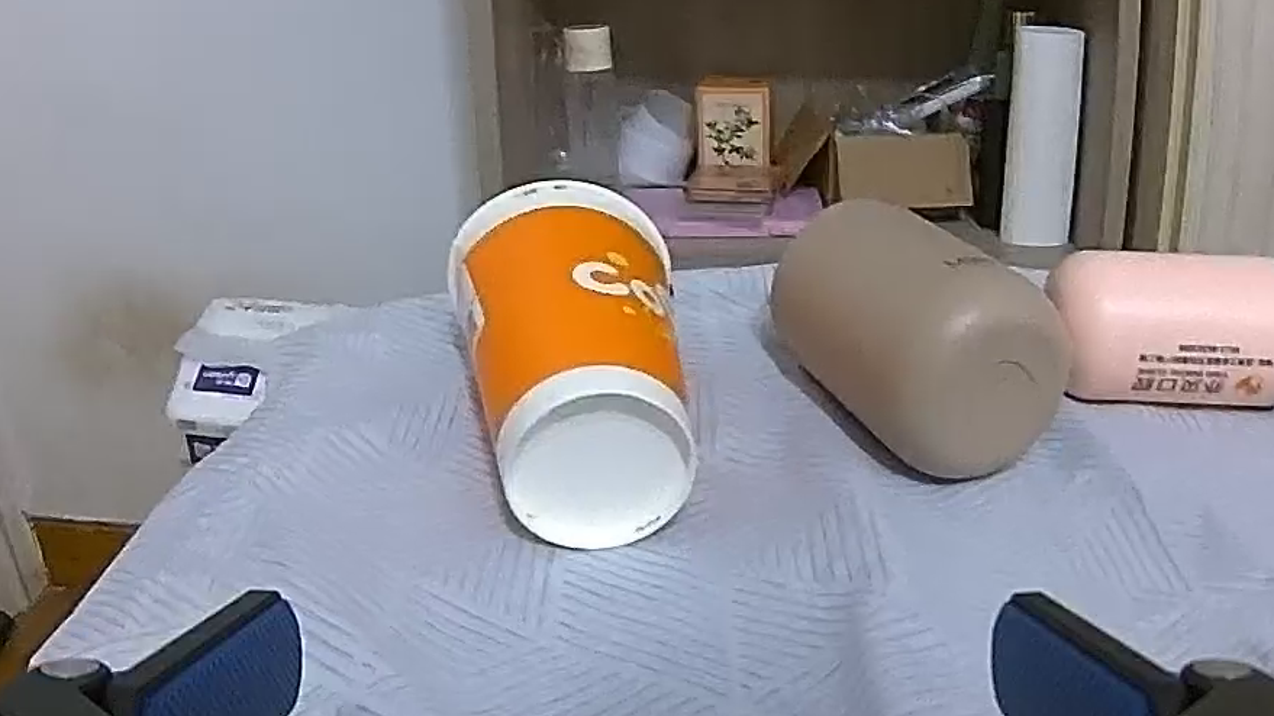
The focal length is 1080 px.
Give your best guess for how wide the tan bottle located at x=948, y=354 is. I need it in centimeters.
It measures about 7.2 centimeters.

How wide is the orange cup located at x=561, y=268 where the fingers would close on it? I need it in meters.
My estimate is 0.066 meters.

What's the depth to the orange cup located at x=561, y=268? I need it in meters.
Around 0.366 meters.

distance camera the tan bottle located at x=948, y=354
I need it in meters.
Around 0.335 meters.

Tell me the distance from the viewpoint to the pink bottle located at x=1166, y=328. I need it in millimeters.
Maybe 380 millimeters.

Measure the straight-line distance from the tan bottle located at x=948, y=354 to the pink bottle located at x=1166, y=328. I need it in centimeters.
Approximately 11.4 centimeters.

